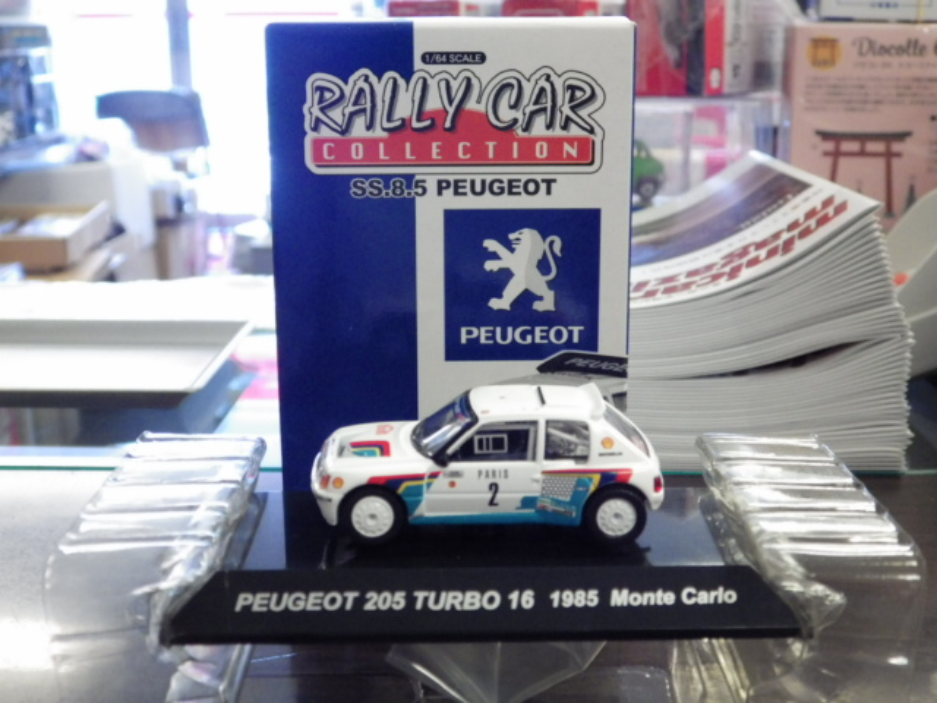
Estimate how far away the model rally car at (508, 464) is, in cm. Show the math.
Opposite edges: (312, 464), (661, 466)
True size: about 6.0 cm
Size in the image = sqrt((661 - 312)^2 + (466 - 464)^2) = 349 px
Focal length: about 1350 px
Depth = focal length * true size / size in the image = 1350 * 6.0 / 349 = 23.2 cm
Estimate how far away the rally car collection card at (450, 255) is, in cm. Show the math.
Opposite edges: (305, 23), (305, 490)
True size: about 9.5 cm
Size in the image = 490 - 23 = 467 px
Depth = focal length * true size / size in the image = 1350 * 9.5 / 467 = 27.5 cm
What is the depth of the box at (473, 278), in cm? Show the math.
Opposite edges: (305, 23), (305, 489)
True size: about 9.4 cm
Size in the image = 489 - 23 = 466 px
Depth = focal length * true size / size in the image = 1350 * 9.4 / 466 = 27.2 cm
